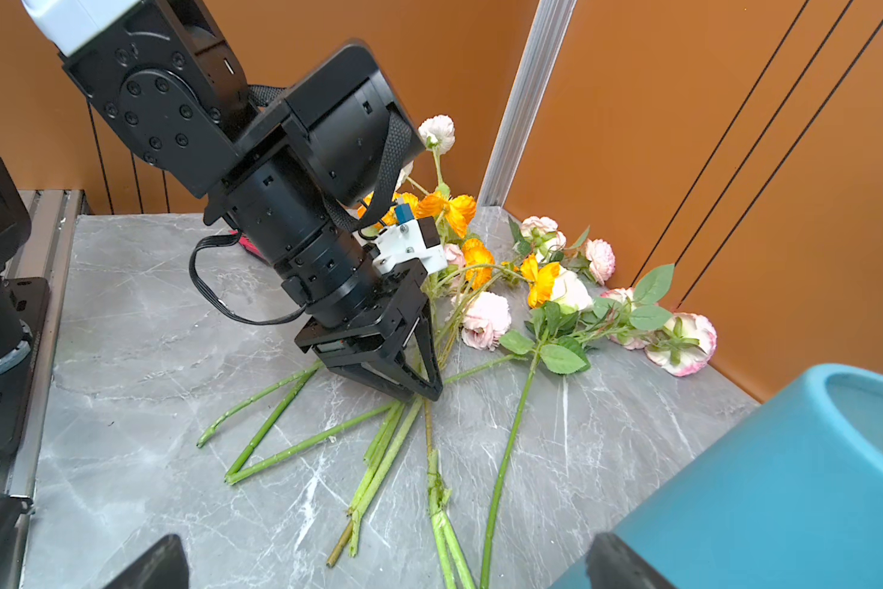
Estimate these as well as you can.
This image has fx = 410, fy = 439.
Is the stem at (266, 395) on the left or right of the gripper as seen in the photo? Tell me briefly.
I'm going with left.

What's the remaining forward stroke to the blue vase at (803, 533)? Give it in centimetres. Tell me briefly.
About 1.2 cm, forward only.

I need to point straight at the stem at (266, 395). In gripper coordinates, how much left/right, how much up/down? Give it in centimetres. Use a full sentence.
It's 10.2 cm left and 12.6 cm down in the gripper's frame.

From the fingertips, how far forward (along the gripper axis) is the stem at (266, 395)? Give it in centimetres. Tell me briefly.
The stem at (266, 395) is 23.0 cm ahead.

